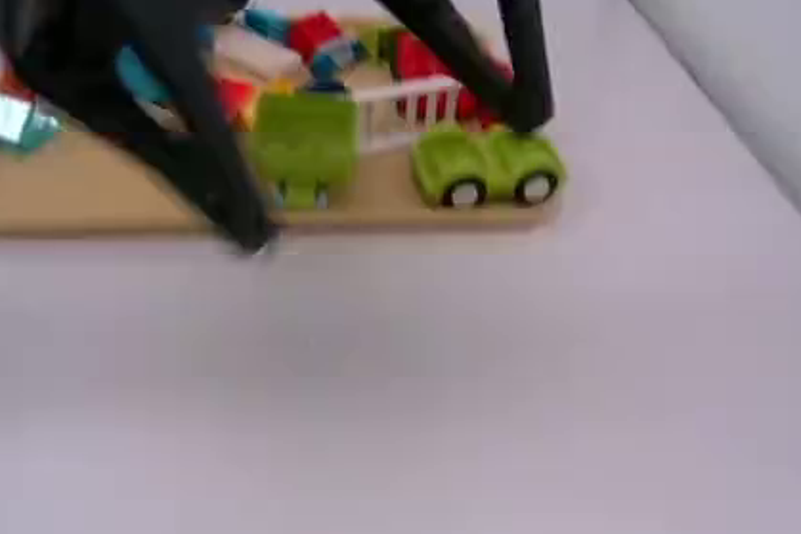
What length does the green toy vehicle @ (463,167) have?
about 9.6 centimeters
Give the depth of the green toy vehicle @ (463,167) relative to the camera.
about 46.3 centimeters
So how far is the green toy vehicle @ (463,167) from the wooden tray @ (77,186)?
about 24.3 centimeters
